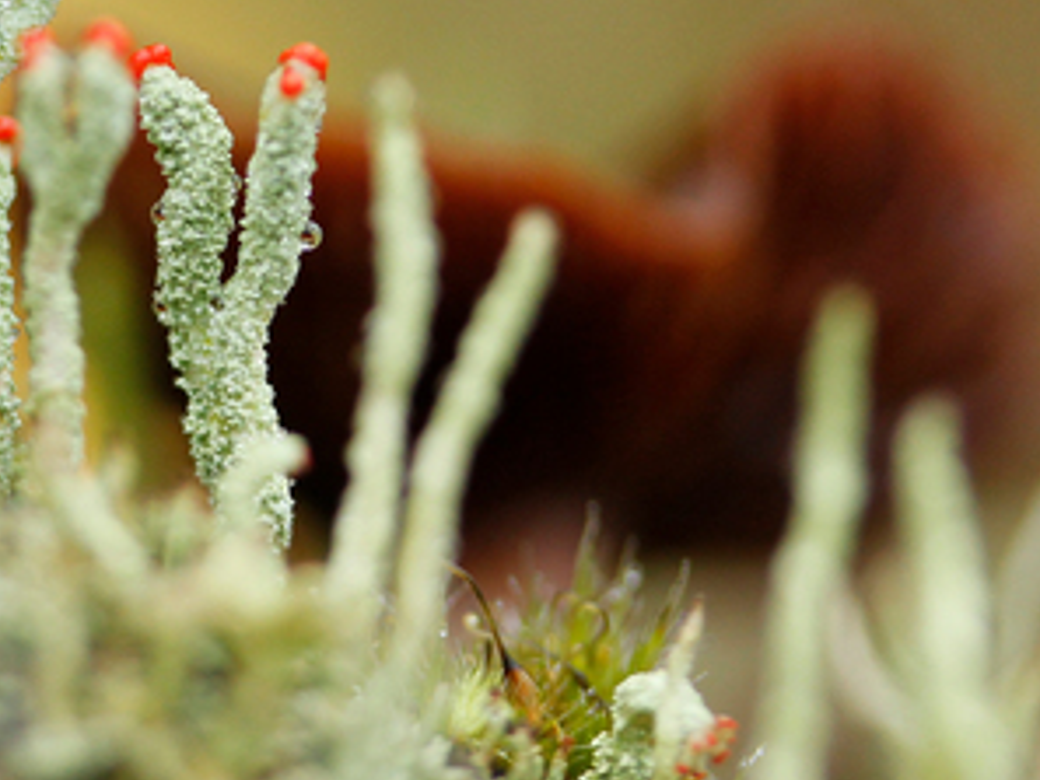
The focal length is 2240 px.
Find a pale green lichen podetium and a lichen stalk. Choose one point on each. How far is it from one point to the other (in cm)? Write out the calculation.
Pale green lichen podetium: pixel (390, 358), depth ≈ 5.9 cm
Lichen stalk: pixel (807, 599), depth ≈ 5.6 cm
Gap across the image ≈ 1.2 cm
Depth gap = 5.9 - 5.6 = 0.3 cm
Total distance = √(gap across the image² + depth gap²) = √(1.2² + 0.3²) = 1.2 cm
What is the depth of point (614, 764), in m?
0.069
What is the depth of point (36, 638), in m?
0.057
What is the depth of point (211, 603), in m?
0.057
